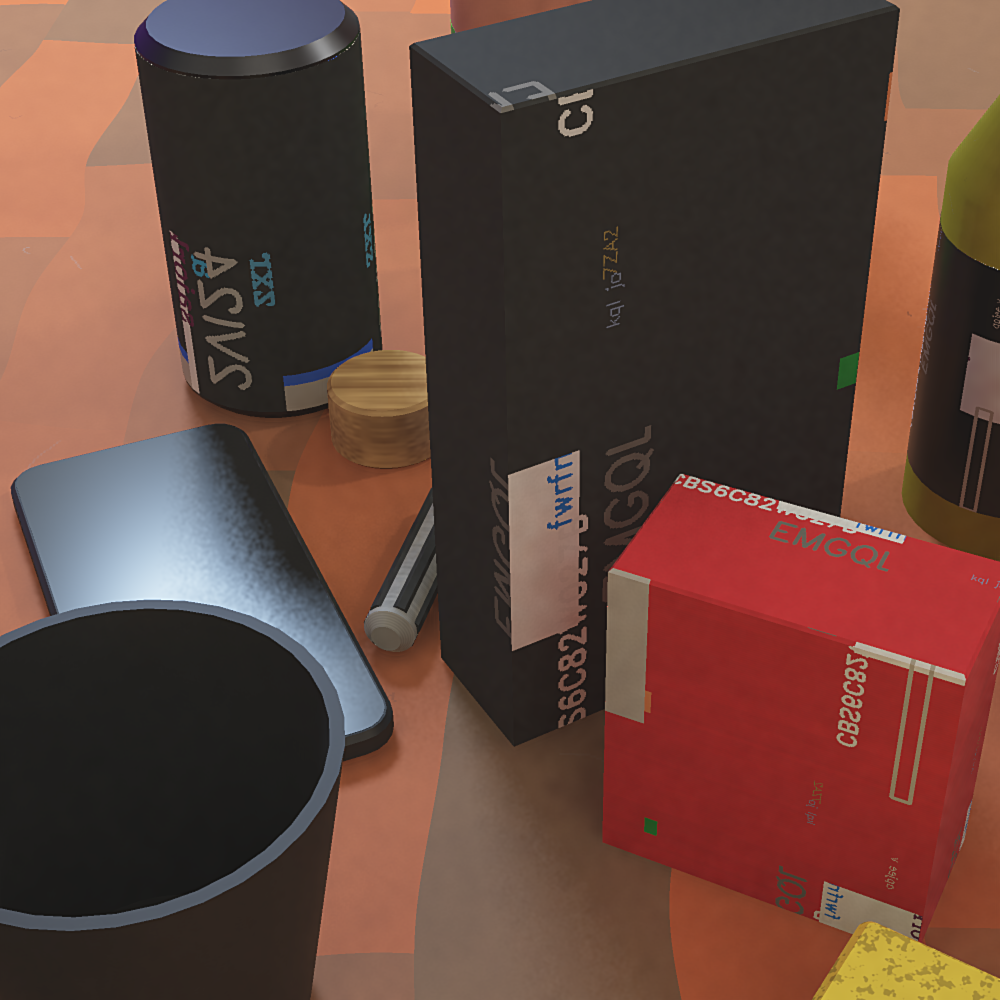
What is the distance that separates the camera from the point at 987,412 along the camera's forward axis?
1.594 ft

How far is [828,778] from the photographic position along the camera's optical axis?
382 mm

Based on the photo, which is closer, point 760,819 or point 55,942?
point 55,942

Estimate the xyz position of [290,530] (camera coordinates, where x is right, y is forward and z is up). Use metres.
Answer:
(-0.060, 0.516, -0.009)

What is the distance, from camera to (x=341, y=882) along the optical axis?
0.421 meters

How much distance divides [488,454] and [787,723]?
91 millimetres

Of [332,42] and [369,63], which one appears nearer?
[332,42]

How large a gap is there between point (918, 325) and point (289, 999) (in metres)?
0.350

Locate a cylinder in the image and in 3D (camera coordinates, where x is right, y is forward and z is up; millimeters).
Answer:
(380, 409), at (-36, 540, 27)

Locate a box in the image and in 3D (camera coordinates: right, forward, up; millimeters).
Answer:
(796, 704), at (62, 374, -42)

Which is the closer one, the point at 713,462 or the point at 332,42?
the point at 713,462

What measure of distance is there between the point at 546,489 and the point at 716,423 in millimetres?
47

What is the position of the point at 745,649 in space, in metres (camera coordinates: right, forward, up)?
(0.051, 0.373, -0.031)

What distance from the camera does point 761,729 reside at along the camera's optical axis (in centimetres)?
38.3

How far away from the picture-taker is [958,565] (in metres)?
0.377

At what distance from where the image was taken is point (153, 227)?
0.681 m

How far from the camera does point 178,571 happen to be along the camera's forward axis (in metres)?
0.502

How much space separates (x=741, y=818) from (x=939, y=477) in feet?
0.491

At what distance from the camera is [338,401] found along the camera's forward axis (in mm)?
546
